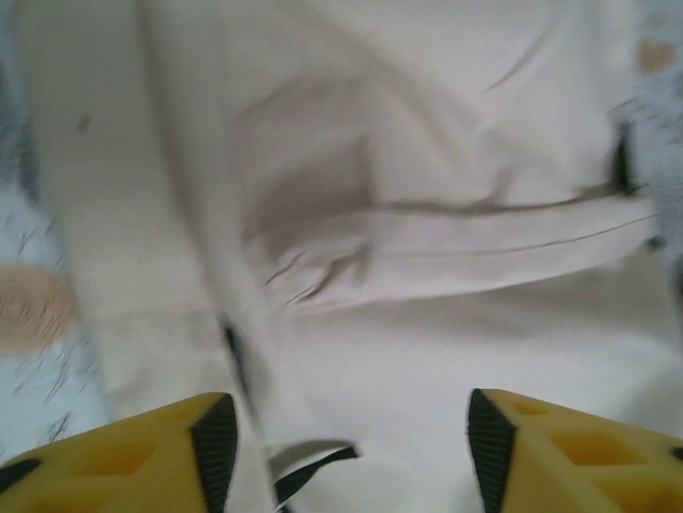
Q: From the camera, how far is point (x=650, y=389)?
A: approx. 21.3 centimeters
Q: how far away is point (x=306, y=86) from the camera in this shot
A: approx. 19.1 centimeters
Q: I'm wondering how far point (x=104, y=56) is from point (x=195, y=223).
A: approx. 8.7 centimeters
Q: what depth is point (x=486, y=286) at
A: approx. 20.5 centimeters
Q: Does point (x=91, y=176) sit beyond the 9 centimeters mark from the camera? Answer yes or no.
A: yes
